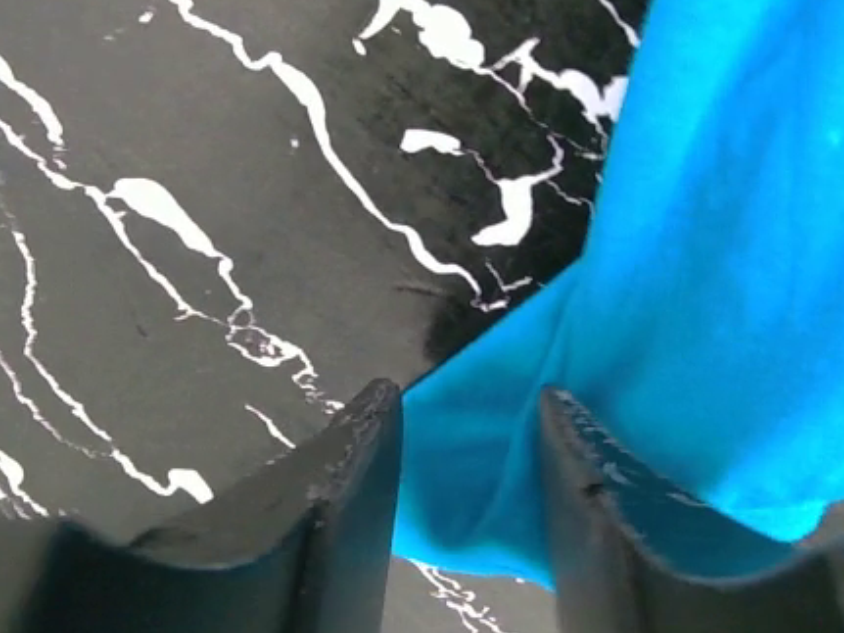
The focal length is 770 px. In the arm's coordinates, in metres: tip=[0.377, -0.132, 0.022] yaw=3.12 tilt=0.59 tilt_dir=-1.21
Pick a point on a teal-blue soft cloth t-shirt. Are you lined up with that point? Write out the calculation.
Teal-blue soft cloth t-shirt: at (833, 294)
Going straight down, the gripper lands at: (470, 402)
Gap right in the picture ≈ 0.061 m
Gap up in the picture ≈ 0.028 m
Picture right, in the arm's axes = (cos(yaw), sin(yaw)) = (cos(3.12), sin(3.12)) = (-1.000, 0.022)
Picture up, in the arm's axes = (-sin(yaw), cos(yaw)) = (-0.022, -1.000)
Move = gap right * picture right + gap up * picture up = 0.061 * (-1.000, 0.022) + 0.028 * (-0.022, -1.000) = (-0.062, -0.027) m
Goal = tip + move = (0.377, -0.132) + (-0.062, -0.027) = (0.315, -0.159) m
Length of the move = sqrt((-0.062)^2 + (-0.027)^2) = 0.068 m
Lined up (within 0.02 m)? 0.068 >= 0.02, so no
